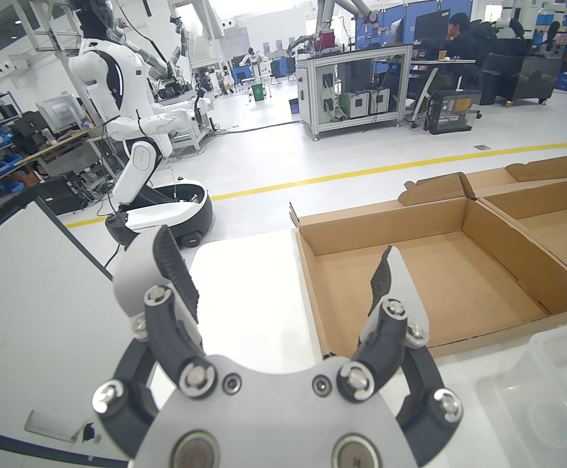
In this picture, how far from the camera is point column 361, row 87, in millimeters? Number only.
2870
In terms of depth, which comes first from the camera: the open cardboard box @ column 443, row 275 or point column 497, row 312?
point column 497, row 312
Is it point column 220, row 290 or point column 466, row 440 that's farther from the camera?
point column 220, row 290
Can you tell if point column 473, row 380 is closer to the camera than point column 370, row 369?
No
